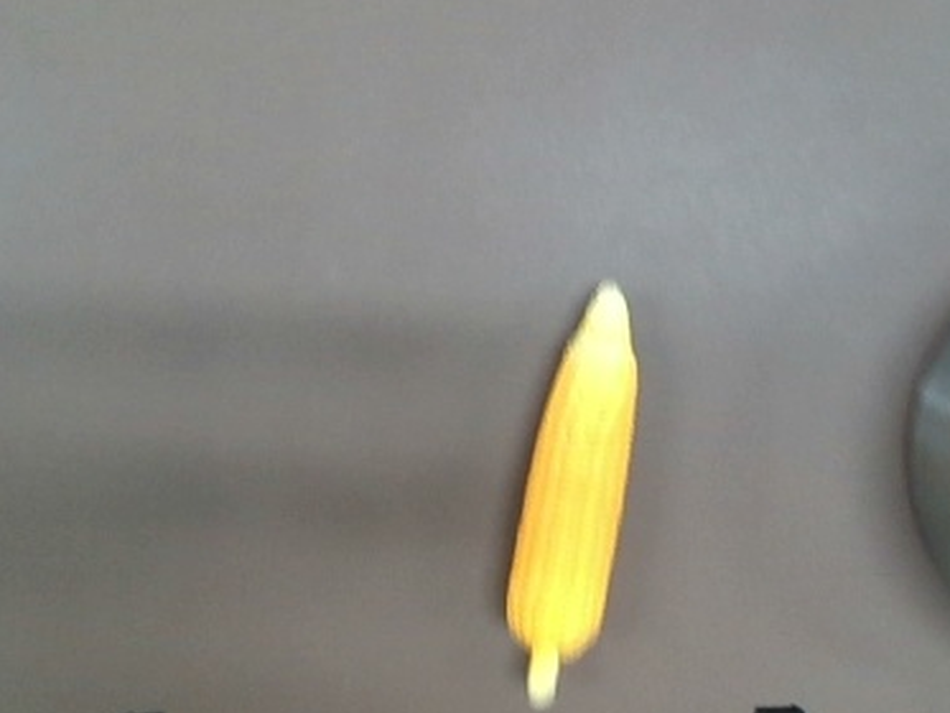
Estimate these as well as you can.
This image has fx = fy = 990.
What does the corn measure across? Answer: approximately 4.8 centimeters
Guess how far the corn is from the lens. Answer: approximately 46.4 centimeters
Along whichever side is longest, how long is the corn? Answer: approximately 22.4 centimeters
